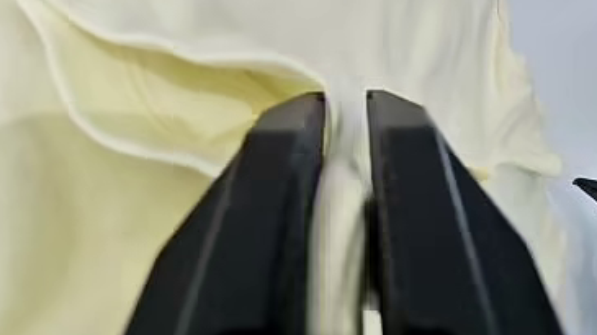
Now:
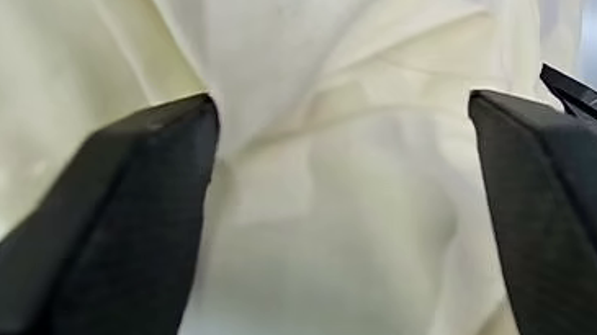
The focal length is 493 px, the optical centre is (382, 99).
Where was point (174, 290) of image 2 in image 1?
on the gripper
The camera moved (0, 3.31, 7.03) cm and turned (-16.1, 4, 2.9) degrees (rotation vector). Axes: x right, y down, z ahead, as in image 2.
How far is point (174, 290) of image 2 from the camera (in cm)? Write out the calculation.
In image 1: it moves with the camera, so can't triangulate
Depth by eye ≈ 7.7 cm
